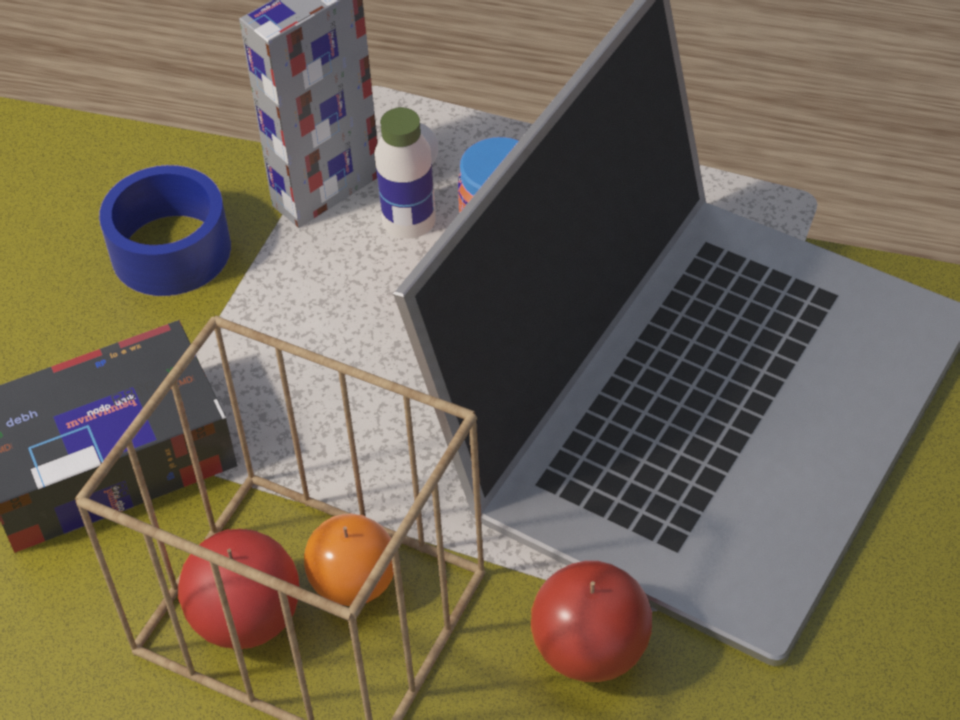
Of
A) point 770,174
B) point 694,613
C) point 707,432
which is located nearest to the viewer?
point 694,613

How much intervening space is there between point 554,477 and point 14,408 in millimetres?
378

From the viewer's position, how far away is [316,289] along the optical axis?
1.37m

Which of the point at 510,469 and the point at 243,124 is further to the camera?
the point at 243,124

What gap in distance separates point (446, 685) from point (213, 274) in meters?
0.40

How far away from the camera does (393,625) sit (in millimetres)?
1178

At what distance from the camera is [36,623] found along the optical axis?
1.19 m

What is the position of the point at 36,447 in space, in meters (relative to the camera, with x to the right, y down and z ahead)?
(-0.302, 0.060, 1.205)

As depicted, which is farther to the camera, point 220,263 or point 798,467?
point 220,263

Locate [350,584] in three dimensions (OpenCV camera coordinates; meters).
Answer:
(-0.084, 0.146, 1.150)

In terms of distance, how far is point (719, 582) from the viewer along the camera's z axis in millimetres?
1177

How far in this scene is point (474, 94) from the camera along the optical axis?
249.7 cm

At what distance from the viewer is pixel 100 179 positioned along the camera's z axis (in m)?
1.45

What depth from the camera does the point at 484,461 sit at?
120.2 cm

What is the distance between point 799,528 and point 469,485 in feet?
0.74

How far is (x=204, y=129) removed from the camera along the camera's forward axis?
2470mm

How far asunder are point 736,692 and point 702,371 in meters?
0.25

